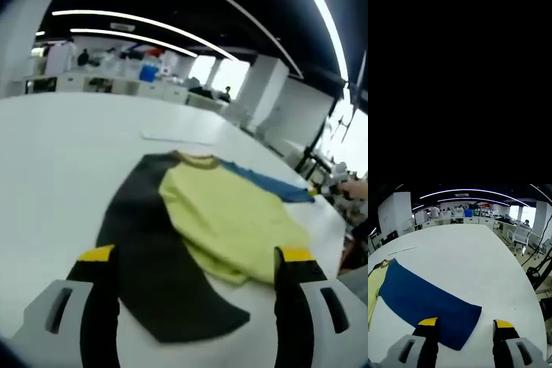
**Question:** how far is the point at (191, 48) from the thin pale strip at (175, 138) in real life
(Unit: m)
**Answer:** 6.71 m

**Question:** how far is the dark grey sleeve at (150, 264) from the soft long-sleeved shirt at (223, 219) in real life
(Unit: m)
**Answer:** 0.15 m

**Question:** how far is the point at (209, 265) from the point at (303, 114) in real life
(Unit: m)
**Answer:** 4.94 m

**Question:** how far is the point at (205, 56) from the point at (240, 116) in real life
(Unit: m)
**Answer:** 4.54 m

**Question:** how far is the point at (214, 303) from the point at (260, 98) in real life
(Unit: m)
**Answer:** 4.31 m

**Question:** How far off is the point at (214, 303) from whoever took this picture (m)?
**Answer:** 0.15 m

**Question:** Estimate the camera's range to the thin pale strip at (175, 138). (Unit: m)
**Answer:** 0.50 m

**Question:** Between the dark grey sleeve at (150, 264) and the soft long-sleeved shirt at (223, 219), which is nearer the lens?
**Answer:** The dark grey sleeve

